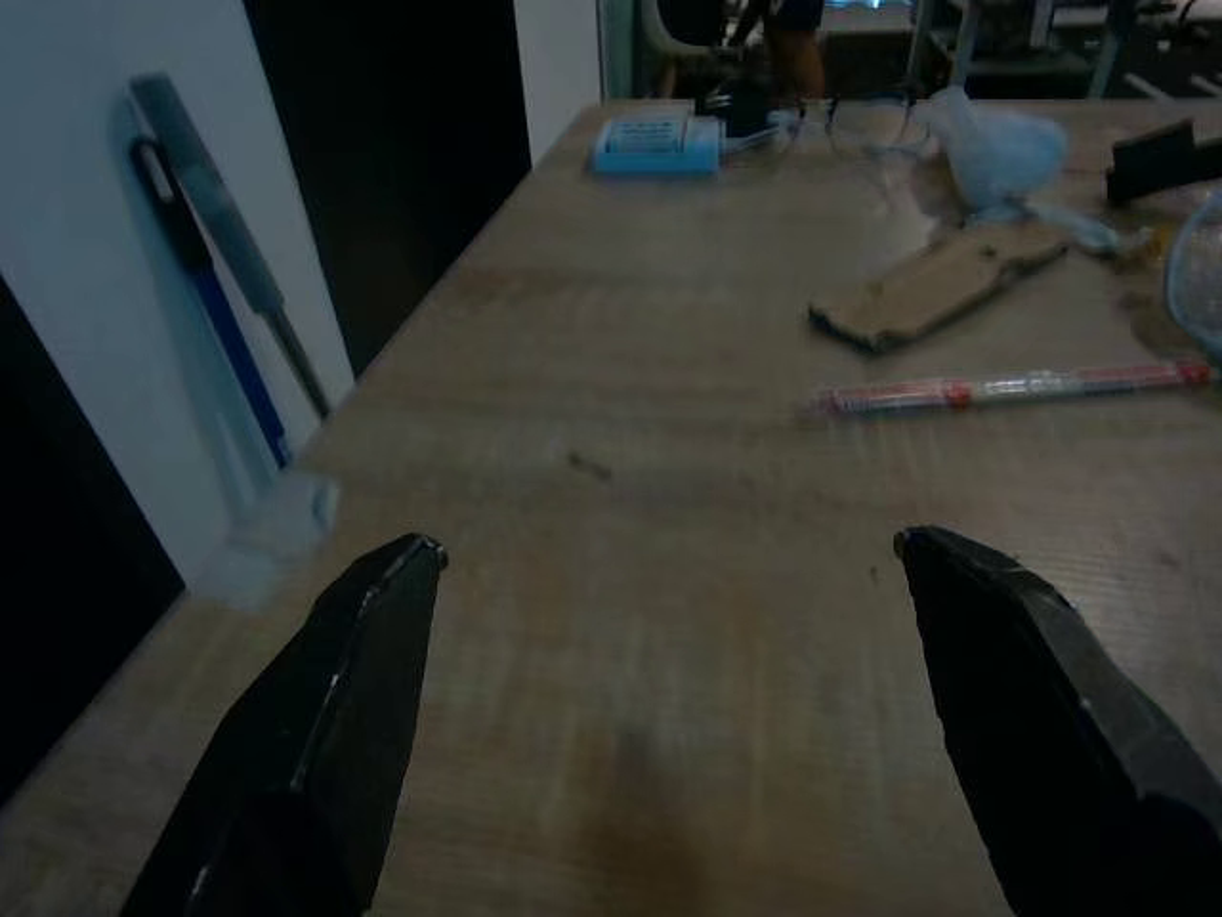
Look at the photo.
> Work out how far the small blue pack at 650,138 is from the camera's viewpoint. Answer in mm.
521 mm
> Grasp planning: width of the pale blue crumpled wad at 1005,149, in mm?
58 mm
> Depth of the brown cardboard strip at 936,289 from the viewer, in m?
0.35 m
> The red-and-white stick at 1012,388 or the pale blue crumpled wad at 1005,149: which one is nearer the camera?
the red-and-white stick
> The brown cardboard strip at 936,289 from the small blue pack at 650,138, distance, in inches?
10 in
